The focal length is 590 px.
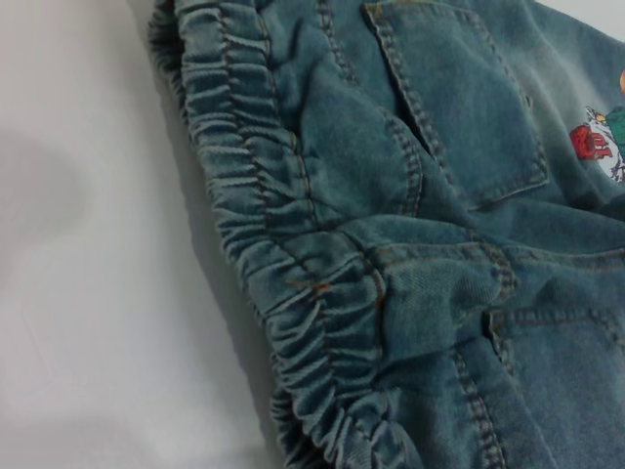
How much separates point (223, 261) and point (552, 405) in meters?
0.188

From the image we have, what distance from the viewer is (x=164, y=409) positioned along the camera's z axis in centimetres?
24.1

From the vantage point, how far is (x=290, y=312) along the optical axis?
247mm

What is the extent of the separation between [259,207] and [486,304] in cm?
12.6

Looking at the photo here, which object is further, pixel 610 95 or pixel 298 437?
pixel 610 95

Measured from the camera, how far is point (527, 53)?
1.507 feet

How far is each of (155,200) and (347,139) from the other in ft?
0.334

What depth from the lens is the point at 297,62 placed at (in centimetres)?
31.5

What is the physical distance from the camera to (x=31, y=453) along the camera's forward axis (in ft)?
0.698

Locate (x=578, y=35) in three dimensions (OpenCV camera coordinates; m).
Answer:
(0.238, -0.176, 0.522)

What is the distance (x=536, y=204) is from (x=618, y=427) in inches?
5.49

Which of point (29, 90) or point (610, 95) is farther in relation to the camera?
point (610, 95)

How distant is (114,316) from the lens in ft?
0.798

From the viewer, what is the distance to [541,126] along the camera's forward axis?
43.3 cm

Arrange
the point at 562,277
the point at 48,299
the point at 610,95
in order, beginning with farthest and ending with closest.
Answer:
1. the point at 610,95
2. the point at 562,277
3. the point at 48,299

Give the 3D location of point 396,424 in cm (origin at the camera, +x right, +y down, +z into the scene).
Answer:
(4.0, 8.1, 25.9)

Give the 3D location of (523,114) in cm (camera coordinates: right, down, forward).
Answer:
(15.0, -8.5, 41.1)

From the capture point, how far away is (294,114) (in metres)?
0.309

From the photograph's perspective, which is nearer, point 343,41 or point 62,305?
point 62,305

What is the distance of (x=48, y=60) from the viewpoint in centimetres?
26.5

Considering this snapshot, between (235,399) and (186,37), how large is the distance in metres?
0.169

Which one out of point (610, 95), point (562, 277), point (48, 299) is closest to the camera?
point (48, 299)

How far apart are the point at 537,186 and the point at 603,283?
0.255 ft
